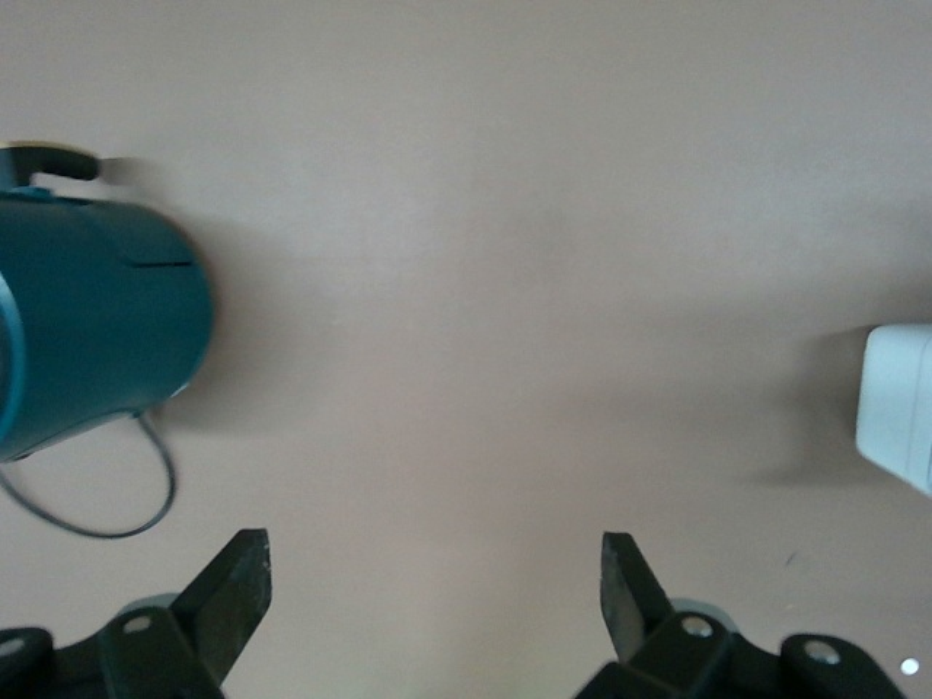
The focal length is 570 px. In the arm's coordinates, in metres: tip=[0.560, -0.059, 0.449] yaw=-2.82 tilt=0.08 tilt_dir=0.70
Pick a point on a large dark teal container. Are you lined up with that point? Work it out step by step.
Large dark teal container: at (105, 294)
Going straight down, the gripper lands at: (492, 363)
Offset right in the picture ≈ -0.311 m
Offset up in the picture ≈ 0.082 m
Picture right, in the arm's axes = (cos(yaw), sin(yaw)) = (cos(-2.82), sin(-2.82)) = (-0.949, -0.316)
Picture up, in the arm's axes = (-sin(yaw), cos(yaw)) = (0.316, -0.949)
Move = offset right · picture right + offset up · picture up = -0.311 · (-0.949, -0.316) + 0.082 · (0.316, -0.949) = (0.321, 0.020) m
New position = tip + move = (0.560, -0.059) + (0.321, 0.020) = (0.881, -0.039) m
Length of the move = √(0.321² + 0.020²) = 0.322 m
Lined up (within 0.02 m)? 0.322 ≥ 0.02, so no
